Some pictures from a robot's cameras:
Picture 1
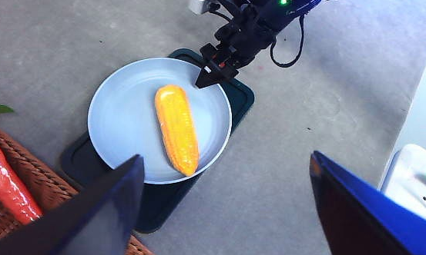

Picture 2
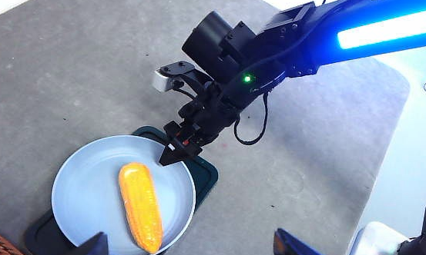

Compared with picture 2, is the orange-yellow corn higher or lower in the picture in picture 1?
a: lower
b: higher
b
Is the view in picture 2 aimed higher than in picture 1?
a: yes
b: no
a
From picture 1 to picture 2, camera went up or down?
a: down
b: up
b
